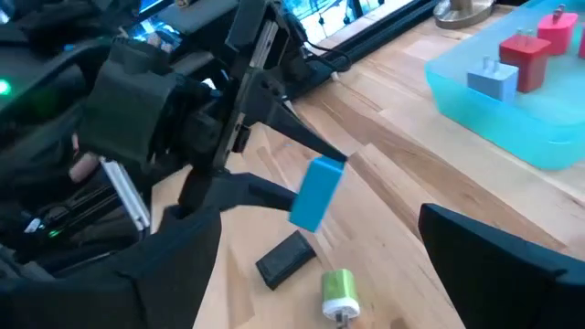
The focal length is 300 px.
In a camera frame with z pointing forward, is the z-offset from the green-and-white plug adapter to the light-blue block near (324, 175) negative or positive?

negative

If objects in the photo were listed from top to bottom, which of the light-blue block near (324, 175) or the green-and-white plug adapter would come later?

the green-and-white plug adapter

